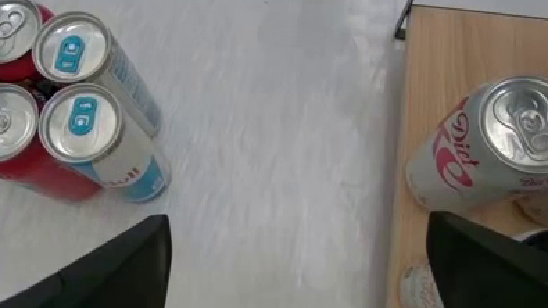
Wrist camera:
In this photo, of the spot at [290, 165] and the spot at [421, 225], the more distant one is the spot at [290, 165].
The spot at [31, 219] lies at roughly 38.8 cm from the camera.
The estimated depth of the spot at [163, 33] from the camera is 44.0 cm.
